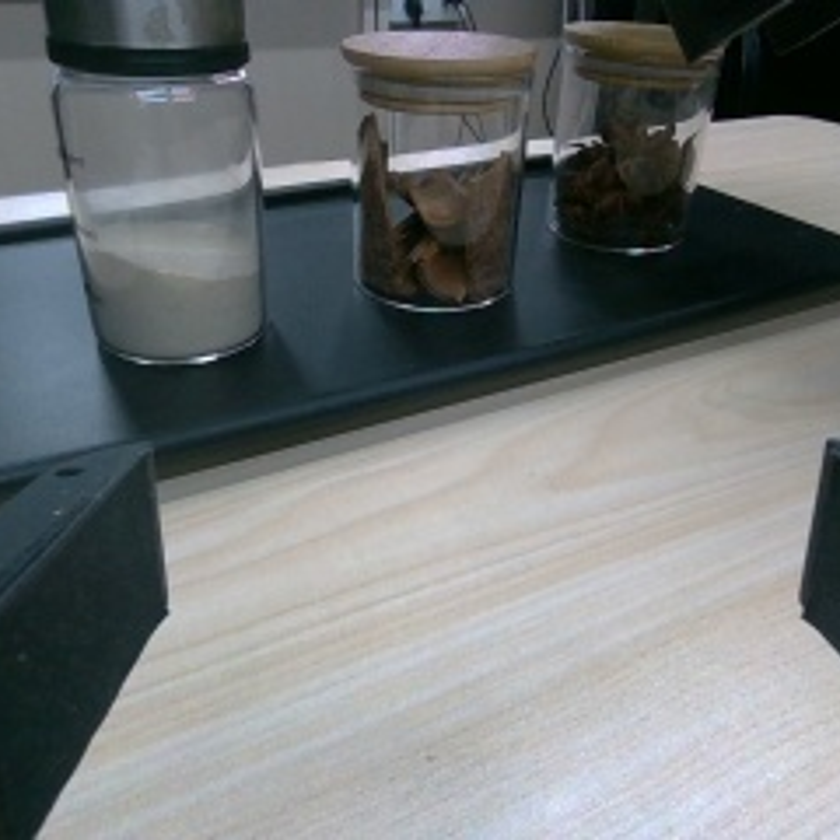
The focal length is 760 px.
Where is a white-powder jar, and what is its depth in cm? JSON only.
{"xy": [159, 211], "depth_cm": 21.8}
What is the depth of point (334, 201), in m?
0.388
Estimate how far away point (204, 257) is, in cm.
22.9
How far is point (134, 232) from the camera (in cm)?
22.0
